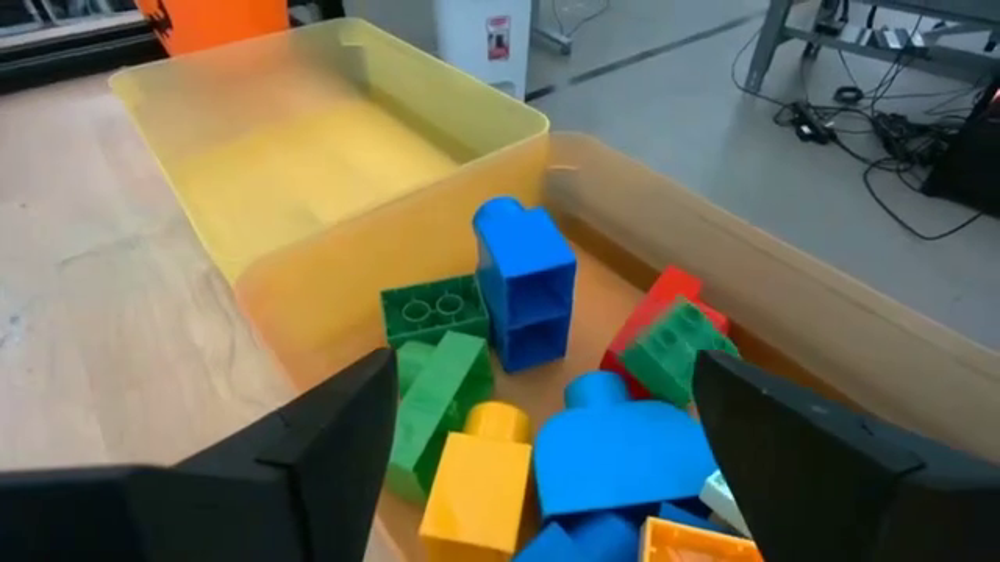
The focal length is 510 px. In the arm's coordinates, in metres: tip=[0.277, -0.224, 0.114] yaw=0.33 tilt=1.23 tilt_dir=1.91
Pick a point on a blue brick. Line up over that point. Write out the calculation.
Blue brick: at (599, 539)
Where the gripper would land: (540, 534)
Gap right in the picture ≈ 0.019 m
Gap up in the picture ≈ 0.000 m
Picture right, in the arm's axes = (cos(yaw), sin(yaw)) = (cos(0.33), sin(0.33)) = (0.946, 0.324)
Picture up, in the arm's axes = (-sin(yaw), cos(yaw)) = (-0.324, 0.946)
Move = gap right × picture right + gap up × picture up = 0.019 × (0.946, 0.324) + 0.000 × (-0.324, 0.946) = (0.018, 0.006) m
New position = tip + move = (0.277, -0.224) + (0.018, 0.006) = (0.295, -0.218) m
Length of the move = √(0.018² + 0.006²) = 0.019 m
Lined up already (within 0.02 m)? 0.019 < 0.02, so yes
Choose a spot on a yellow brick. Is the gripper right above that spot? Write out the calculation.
Yellow brick: at (474, 514)
Where the gripper would land: (540, 534)
Gap right in the picture ≈ -0.021 m
Gap up in the picture ≈ 0.006 m
Picture right, in the arm's axes = (cos(yaw), sin(yaw)) = (cos(0.33), sin(0.33)) = (0.946, 0.324)
Picture up, in the arm's axes = (-sin(yaw), cos(yaw)) = (-0.324, 0.946)
Move = gap right × picture right + gap up × picture up = -0.021 × (0.946, 0.324) + 0.006 × (-0.324, 0.946) = (-0.022, -0.001) m
New position = tip + move = (0.277, -0.224) + (-0.022, -0.001) = (0.255, -0.225) m
Length of the move = √((-0.022)² + (-0.001)²) = 0.022 m
Lined up (within 0.02 m)? 0.022 ≥ 0.02, so no
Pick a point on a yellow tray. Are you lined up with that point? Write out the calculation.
Yellow tray: at (303, 122)
Where the gripper would land: (540, 534)
Gap right in the picture ≈ -0.180 m
Gap up in the picture ≈ 0.333 m
Picture right, in the arm's axes = (cos(yaw), sin(yaw)) = (cos(0.33), sin(0.33)) = (0.946, 0.324)
Picture up, in the arm's axes = (-sin(yaw), cos(yaw)) = (-0.324, 0.946)
Move = gap right × picture right + gap up × picture up = -0.180 × (0.946, 0.324) + 0.333 × (-0.324, 0.946) = (-0.278, 0.257) m
New position = tip + move = (0.277, -0.224) + (-0.278, 0.257) = (-0.001, 0.033) m
Length of the move = √((-0.278)² + 0.257²) = 0.379 m
Lined up (within 0.02 m)? 0.379 ≥ 0.02, so no
